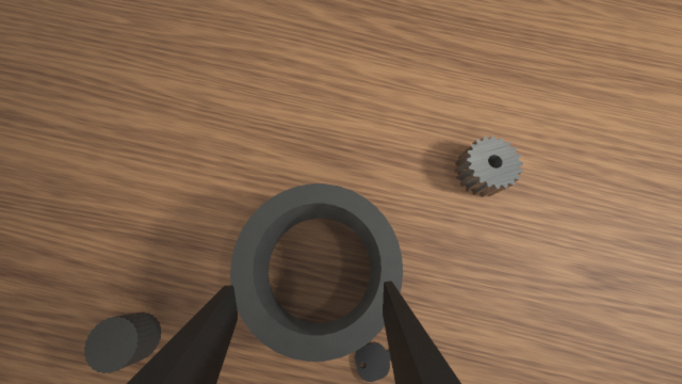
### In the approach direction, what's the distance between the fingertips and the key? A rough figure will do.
Approx. 0.06 meters.

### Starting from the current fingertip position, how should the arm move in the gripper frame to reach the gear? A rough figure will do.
0.12 meters right, then 0.02 meters up, then 0.12 meters forward.

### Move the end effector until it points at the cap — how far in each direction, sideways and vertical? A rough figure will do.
0.12 meters left, then 0.07 meters down.

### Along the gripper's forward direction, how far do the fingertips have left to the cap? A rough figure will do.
Approx. 0.05 meters.

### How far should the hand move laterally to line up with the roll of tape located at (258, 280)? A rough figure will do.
0.04 meters left.

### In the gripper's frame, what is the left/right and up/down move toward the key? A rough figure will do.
0.04 meters right, then 0.10 meters down.

